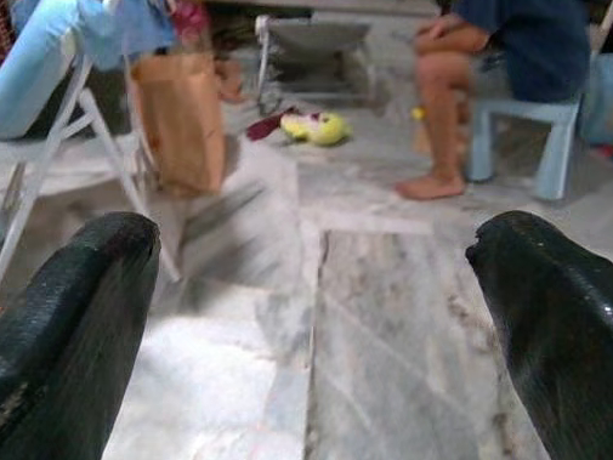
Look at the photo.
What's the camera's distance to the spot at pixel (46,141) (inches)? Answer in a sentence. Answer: Seen from the camera, the spot at pixel (46,141) lies at a depth of 32.2in.
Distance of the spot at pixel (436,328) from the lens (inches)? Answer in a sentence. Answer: The estimated depth of the spot at pixel (436,328) from the camera is 43.3in.
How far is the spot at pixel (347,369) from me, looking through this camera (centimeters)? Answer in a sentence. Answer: The spot at pixel (347,369) has a depth from the camera of 99.8cm.
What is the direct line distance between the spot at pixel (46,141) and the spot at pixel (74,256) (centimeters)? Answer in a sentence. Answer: Measured point to point, the spot at pixel (46,141) and the spot at pixel (74,256) are 86.4cm apart.
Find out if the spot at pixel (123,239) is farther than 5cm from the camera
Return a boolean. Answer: True
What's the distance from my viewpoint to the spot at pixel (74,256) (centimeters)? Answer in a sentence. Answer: Along the camera's viewing axis, the spot at pixel (74,256) is 7.7cm out.
